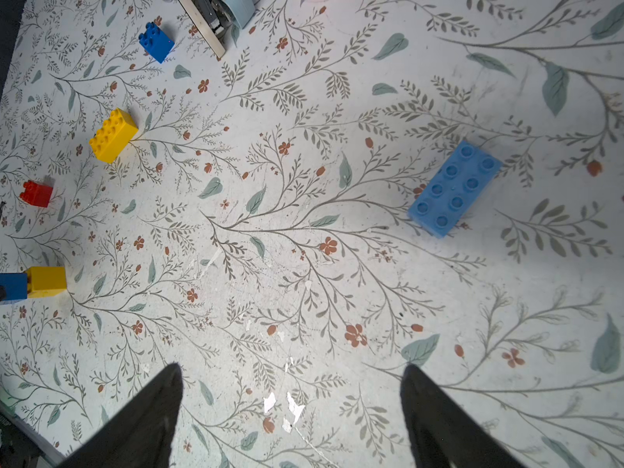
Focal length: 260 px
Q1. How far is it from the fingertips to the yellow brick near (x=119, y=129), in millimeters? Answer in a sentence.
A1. From the end effector fingertips to the yellow brick near (x=119, y=129) it is 378 millimeters.

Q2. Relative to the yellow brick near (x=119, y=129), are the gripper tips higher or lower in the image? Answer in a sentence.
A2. The gripper tips are lower in the image.

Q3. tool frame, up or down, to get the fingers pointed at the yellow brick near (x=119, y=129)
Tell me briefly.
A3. You'd move up.

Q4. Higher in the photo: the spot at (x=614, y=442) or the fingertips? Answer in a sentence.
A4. The fingertips are higher in the photo.

